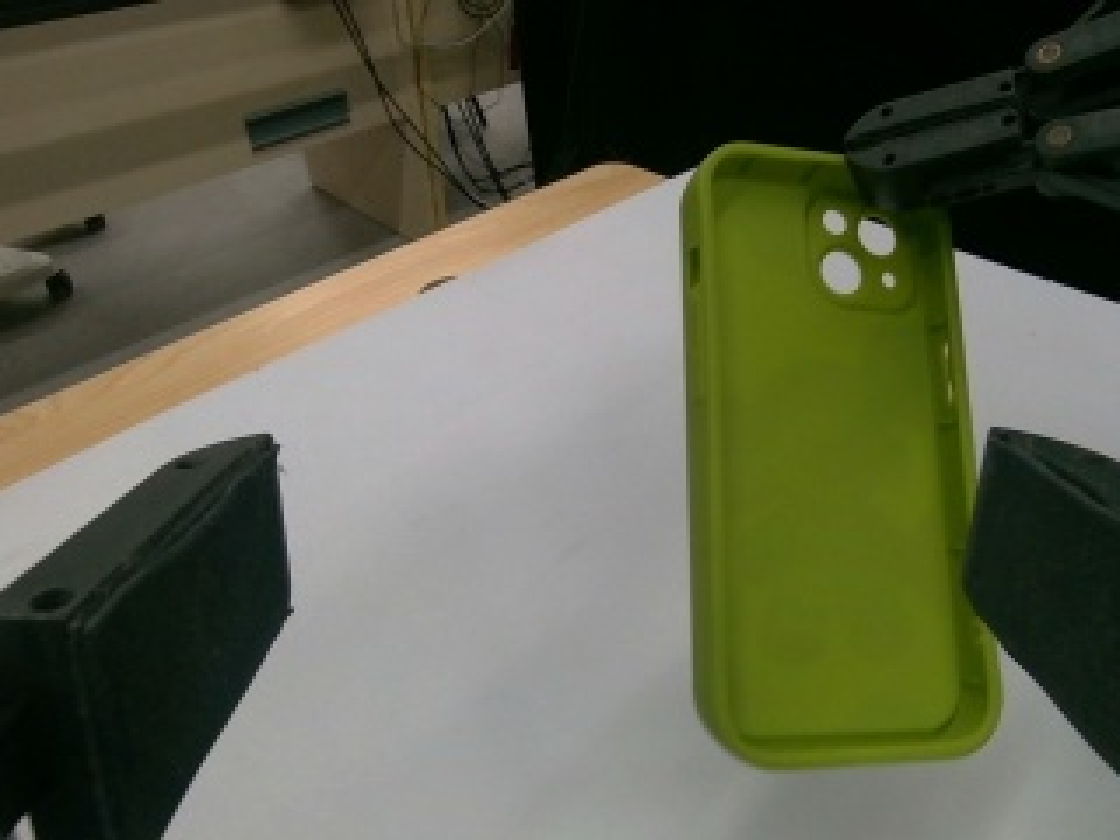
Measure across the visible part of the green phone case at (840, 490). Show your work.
True size ≈ 15.4 cm
Edge pixels: (831, 156), (849, 761)
Size in the image = √((849 − 831)² + (761 − 156)²) = 605 px
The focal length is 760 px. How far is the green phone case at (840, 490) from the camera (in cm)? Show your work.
Distance from the camera = focal length × true size ÷ size in the image = 760 × 15.4 ÷ 605 = 19.3 cm
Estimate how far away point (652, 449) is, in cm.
36.9
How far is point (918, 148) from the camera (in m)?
0.19
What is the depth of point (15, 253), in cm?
165.8
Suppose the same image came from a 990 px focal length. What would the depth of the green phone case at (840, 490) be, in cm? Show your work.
Distance from the camera = focal length × true size ÷ size in the image = 990 × 15.4 ÷ 605 = 25.2 cm
